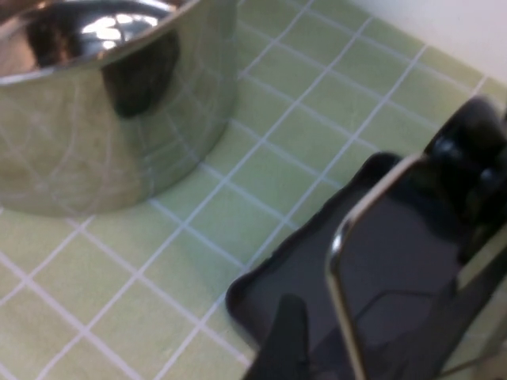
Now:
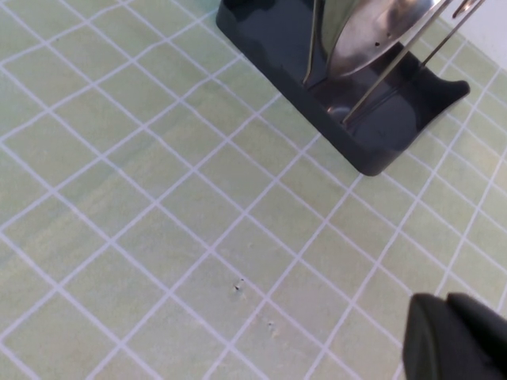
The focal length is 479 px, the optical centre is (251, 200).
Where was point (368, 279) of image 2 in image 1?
out of view
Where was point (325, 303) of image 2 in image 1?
out of view
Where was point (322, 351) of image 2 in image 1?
out of view
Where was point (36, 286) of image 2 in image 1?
out of view
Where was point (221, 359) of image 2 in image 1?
out of view
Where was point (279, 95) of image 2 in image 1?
out of view
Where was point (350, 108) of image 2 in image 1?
out of view
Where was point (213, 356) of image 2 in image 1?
out of view
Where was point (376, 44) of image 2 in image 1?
out of view
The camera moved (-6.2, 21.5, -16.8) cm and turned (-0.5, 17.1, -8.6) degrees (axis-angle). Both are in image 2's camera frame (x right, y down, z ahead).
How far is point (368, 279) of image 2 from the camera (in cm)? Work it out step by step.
In image 1: out of view, so can't triangulate
Depth by eye ≈ 34.7 cm
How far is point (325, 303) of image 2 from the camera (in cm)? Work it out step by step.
In image 1: out of view, so can't triangulate
Depth by eye ≈ 32.6 cm
